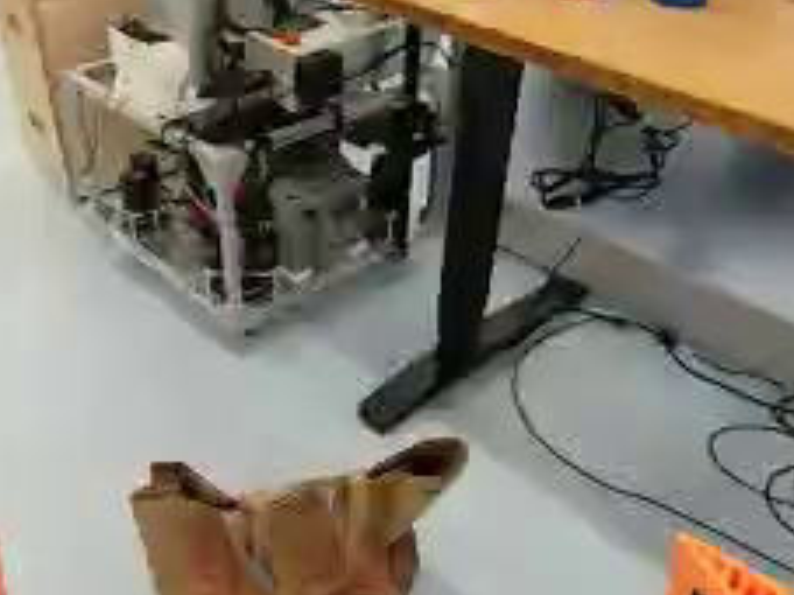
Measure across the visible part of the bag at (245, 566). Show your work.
True size ≈ 33.2 cm
Edges: (151, 575), (419, 551)
Apparent size = √((419 - 151)² + (575 - 551)²) = 269 px
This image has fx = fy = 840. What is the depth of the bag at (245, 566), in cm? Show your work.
Distance = focal length × true size / apparent size = 840 × 33.2 / 269 = 103.7 cm
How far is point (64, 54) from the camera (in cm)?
168.2
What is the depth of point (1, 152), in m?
2.158
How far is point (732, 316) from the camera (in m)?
1.496
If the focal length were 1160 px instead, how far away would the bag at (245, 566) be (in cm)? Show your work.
Distance = focal length × true size / apparent size = 1160 × 33.2 / 269 = 143.2 cm
